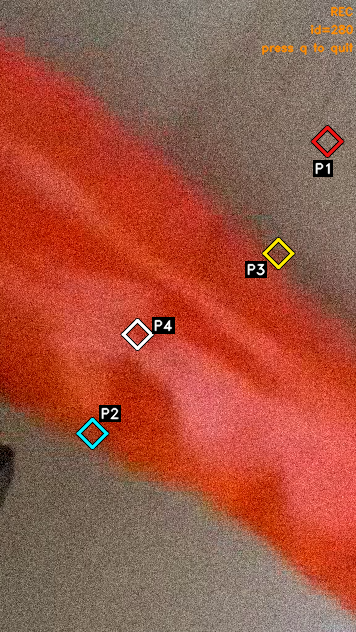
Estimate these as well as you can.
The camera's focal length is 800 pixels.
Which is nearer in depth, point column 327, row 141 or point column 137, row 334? point column 137, row 334
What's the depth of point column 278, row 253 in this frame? 11.6 centimetres
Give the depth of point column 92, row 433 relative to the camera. 9.5 centimetres
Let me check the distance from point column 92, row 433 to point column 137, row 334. 1.3 centimetres
